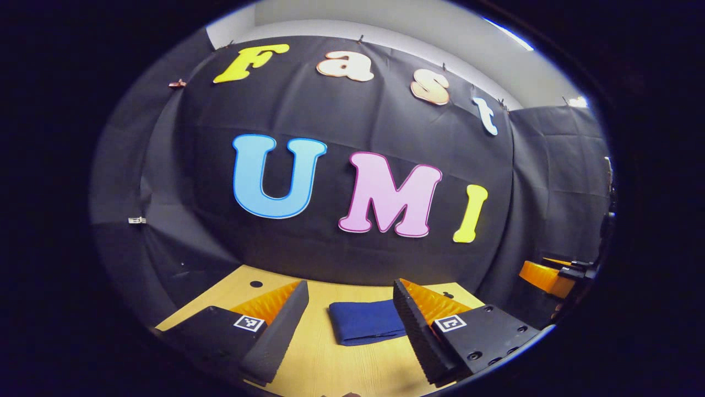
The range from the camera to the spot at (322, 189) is 0.580 m.
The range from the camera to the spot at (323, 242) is 0.630 m.
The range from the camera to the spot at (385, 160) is 0.588 m.
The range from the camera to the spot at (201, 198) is 0.535 m.
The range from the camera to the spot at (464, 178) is 0.641 m.
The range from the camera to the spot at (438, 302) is 0.087 m.
